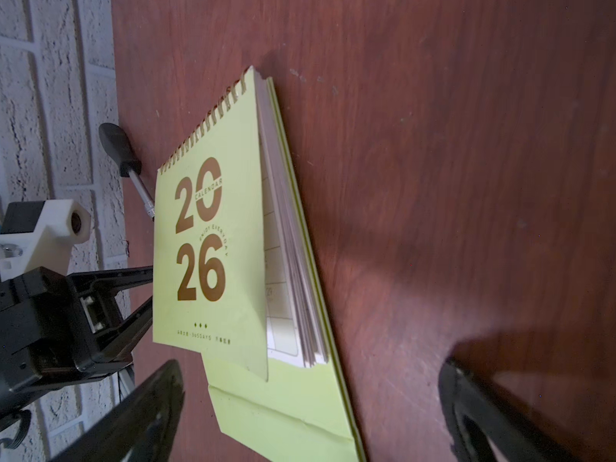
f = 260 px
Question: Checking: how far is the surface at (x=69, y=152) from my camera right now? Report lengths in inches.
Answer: 14.4

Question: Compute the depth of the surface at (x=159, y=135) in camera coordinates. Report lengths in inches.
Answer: 9.6

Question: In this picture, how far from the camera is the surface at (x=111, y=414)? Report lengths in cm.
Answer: 7.2

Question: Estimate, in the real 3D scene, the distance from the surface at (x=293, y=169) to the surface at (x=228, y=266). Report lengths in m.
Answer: 0.061

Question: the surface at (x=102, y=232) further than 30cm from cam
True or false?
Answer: True

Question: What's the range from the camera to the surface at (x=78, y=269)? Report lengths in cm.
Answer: 40.5

